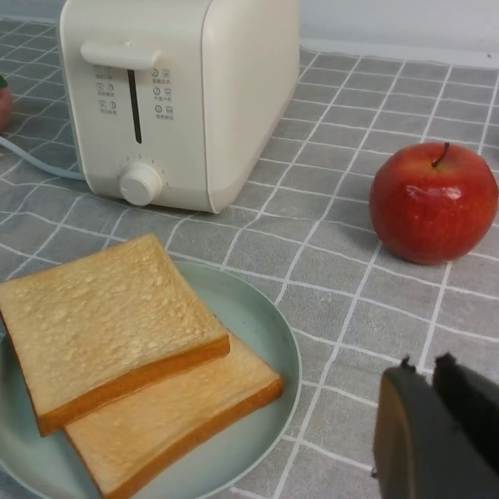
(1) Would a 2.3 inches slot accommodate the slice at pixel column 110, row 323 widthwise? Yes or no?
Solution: no
